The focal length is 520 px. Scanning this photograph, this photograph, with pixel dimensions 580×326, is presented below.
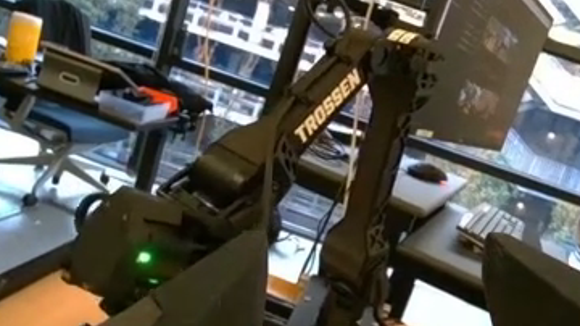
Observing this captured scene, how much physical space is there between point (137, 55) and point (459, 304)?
310.8 cm

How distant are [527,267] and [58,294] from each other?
0.666 m

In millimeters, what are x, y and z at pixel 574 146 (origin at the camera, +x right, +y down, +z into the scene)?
(1916, -114, 3359)

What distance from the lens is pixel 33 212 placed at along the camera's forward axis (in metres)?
2.899

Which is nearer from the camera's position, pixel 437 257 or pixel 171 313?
pixel 171 313

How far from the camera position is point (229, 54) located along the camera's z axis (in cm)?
360.9

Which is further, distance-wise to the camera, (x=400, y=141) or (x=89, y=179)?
(x=89, y=179)

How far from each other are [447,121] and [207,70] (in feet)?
9.067

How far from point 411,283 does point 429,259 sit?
0.214ft

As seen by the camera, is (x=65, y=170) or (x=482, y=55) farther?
(x=65, y=170)

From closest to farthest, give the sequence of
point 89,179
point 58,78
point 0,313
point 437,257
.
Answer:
1. point 0,313
2. point 437,257
3. point 58,78
4. point 89,179

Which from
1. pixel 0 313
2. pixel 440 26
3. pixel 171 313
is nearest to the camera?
pixel 171 313

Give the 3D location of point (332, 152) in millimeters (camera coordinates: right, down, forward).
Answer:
(106, -25, 1258)

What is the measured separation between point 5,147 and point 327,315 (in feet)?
11.419

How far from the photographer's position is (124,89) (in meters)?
2.145

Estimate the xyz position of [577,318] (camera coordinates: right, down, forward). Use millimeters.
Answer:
(39, 21, 68)

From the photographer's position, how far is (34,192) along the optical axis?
3.019 meters

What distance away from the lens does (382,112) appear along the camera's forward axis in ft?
1.883

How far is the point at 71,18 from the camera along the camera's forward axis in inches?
123.40

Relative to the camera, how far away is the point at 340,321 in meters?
0.687

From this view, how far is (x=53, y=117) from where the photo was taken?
3.072 metres

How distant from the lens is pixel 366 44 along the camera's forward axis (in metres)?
0.531

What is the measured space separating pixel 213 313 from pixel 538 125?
3725 mm
